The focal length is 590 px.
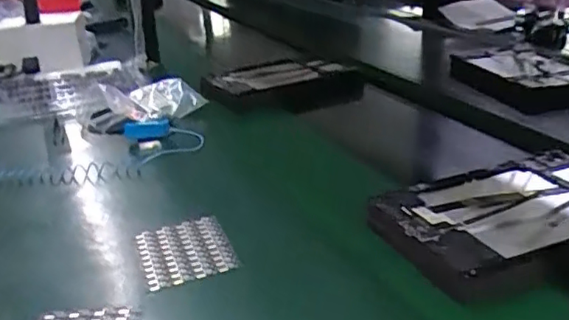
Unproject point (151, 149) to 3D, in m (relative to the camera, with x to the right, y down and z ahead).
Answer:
(-0.176, -0.014, 0.784)

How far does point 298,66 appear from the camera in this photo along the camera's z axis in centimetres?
105.0

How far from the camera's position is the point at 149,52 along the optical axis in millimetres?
1120

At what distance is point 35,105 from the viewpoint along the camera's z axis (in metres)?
0.96

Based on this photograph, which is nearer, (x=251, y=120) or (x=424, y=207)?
(x=424, y=207)

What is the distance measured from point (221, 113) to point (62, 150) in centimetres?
25.0

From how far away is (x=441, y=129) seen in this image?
0.85 m

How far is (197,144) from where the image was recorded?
756 mm

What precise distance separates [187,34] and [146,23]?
150.3cm

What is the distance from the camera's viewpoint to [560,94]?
3.009 feet

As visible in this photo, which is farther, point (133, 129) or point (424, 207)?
point (133, 129)

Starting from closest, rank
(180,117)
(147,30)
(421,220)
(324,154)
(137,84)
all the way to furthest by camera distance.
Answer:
(421,220), (324,154), (180,117), (137,84), (147,30)

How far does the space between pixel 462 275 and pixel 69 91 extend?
2.597ft

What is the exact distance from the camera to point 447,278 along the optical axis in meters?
0.46

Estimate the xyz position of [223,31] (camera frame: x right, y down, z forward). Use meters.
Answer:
(-0.242, -0.512, 2.356)

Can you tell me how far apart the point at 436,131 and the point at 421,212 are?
349 millimetres

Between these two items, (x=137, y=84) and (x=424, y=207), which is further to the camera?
(x=137, y=84)

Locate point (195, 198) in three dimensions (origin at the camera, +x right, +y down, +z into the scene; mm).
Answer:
(-132, 57, 878)

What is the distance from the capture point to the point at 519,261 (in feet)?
1.52

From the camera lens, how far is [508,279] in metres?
0.45

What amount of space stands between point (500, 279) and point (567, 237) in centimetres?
9.1

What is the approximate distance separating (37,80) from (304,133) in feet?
1.77

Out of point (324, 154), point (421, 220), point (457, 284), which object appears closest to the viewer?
point (457, 284)
